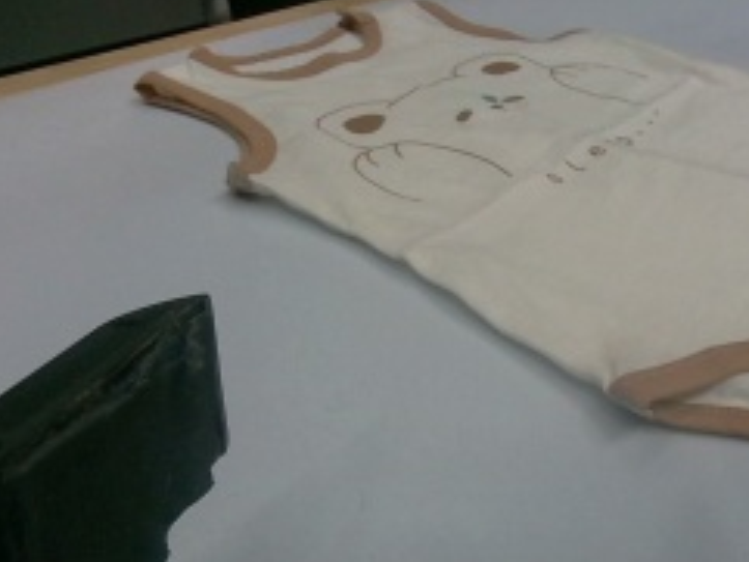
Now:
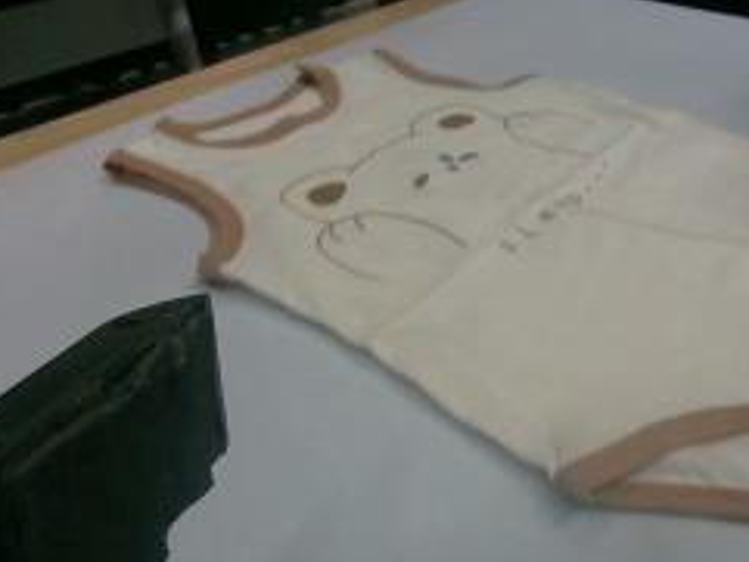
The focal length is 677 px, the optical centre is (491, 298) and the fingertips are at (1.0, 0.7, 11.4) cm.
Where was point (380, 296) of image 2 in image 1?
[418, 214]
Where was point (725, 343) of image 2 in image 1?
out of view
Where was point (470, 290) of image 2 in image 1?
[515, 214]
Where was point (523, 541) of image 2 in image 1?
[574, 459]
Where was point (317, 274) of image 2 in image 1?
[352, 191]
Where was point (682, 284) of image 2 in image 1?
[743, 220]
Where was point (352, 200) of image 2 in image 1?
[391, 130]
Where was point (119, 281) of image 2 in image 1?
[143, 190]
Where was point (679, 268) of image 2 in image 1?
[739, 206]
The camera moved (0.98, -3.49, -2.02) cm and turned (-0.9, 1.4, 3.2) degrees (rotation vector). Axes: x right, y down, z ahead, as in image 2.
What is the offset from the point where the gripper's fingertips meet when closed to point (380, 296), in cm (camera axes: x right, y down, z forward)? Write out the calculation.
Match in image 1: (418, 214)
Lens distortion: small
Corrected for the turn = (418, 214) rotated by (0.9, -1.4, -3.2) degrees = (396, 208)
Shift in y = 208 − 296 = -88 px
Pixels from centre = 208 − 298 = -90 px
Depth = (focal length × move down − pixels from centre × move ahead) ÷ shift = (677 × (-3.49) − (-90) × (-2.02)) ÷ (-88) = (-2362.73 − 181.8) ÷ (-88) = -2544.53 ÷ (-88) = 28.9 cm
Right of the camera = (x − centre x) × depth ÷ focal length = (380 − 491) × 28.9 ÷ 677 = -4.7 cm
Down from the camera = (y − centre y) × depth ÷ focal length = (296 − 298) × 28.9 ÷ 677 = -0.1 cm
From the fingertips = (right, down, depth) − fingertips = (-4.7, -0.1, 28.9) − (1.0, 0.7, 11.4) = (-5.7, -0.8, 17.5) cm
If I closed now, would that point be between the fingertips? no
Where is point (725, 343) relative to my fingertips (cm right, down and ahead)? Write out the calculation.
Match in image 1: out of view, so can't triangulate
Depth ≈ 26.5 cm
Right of the camera = (x − centre x) × depth ÷ focal length = (725 − 491) × 26.5 ÷ 677 = 9.2 cm
Down from the camera = (y − centre y) × depth ÷ focal length = (343 − 298) × 26.5 ÷ 677 = 1.8 cm
From the fingertips = (right, down, depth) − fingertips = (9.2, 1.8, 26.5) − (1.0, 0.7, 11.4) = (8.2, 1.1, 15.1) cm
If I closed now, would that point be between the fingertips? no
